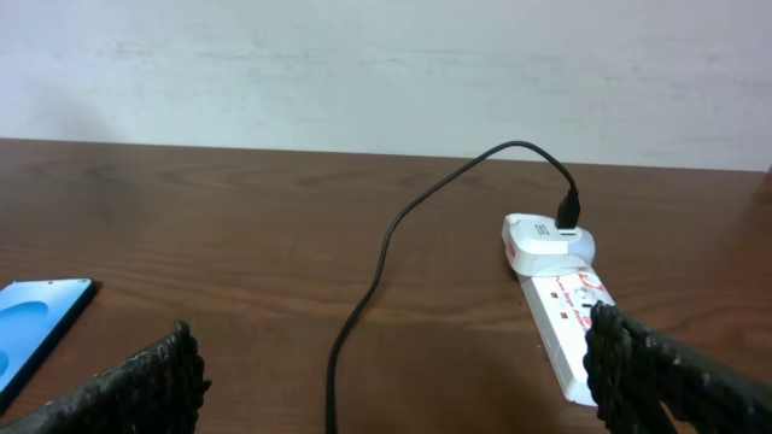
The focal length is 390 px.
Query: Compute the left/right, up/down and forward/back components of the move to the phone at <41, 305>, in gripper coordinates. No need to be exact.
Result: 28 centimetres to the left, then 13 centimetres down, then 18 centimetres forward
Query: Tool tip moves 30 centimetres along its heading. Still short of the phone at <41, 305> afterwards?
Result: No
